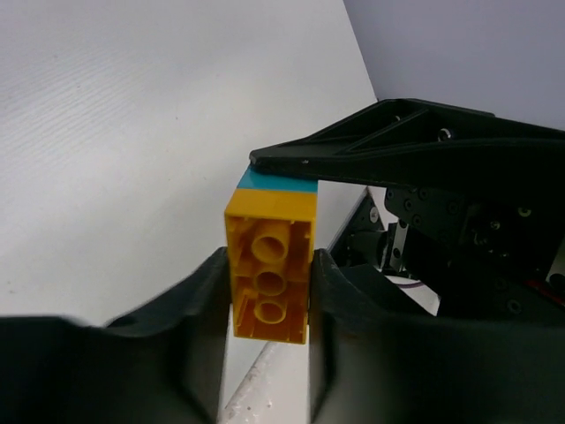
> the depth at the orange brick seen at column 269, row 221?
4.8 inches
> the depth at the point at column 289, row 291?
5.4 inches
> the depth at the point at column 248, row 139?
16.3 inches
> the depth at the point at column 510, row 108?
22.9 inches
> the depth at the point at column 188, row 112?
13.9 inches
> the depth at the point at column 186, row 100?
13.9 inches
